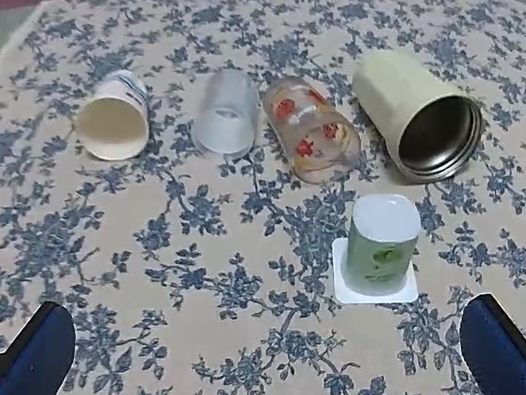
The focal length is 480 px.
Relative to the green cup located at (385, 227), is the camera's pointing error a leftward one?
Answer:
yes
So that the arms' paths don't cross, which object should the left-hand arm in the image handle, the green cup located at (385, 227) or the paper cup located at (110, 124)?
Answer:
the paper cup
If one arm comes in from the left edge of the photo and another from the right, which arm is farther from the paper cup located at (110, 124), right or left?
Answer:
right
